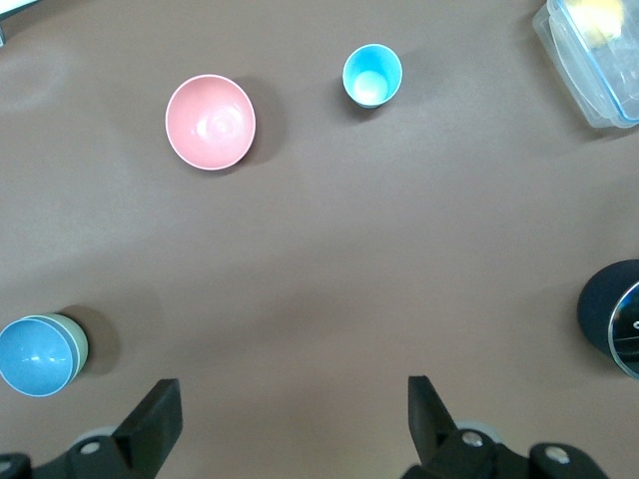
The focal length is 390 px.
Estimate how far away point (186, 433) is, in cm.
70.8
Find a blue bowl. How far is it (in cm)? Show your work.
Location: (36, 357)
Edge pixels: (38, 318), (38, 396)
Size in the image = 396 - 318 = 78 px
Actual size: about 13.0 cm
Distance from the camera = focal length * actual size / size in the image = 390 * 13.0 / 78 = 65.0 cm
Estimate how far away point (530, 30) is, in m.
0.549
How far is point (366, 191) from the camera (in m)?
0.608
